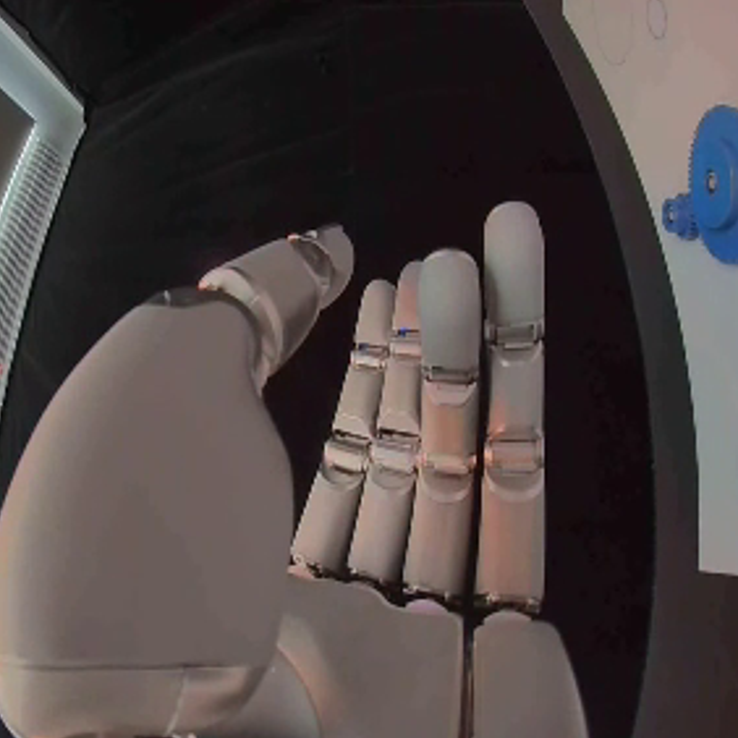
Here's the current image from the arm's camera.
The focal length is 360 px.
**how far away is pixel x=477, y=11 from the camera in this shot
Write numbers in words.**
Eighty-five centimetres.

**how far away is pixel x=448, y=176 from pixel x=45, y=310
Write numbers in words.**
One hundred forty centimetres.

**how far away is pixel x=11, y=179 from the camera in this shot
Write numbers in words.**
Ninety-one centimetres.

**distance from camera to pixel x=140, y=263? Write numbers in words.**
Eighty-eight centimetres.

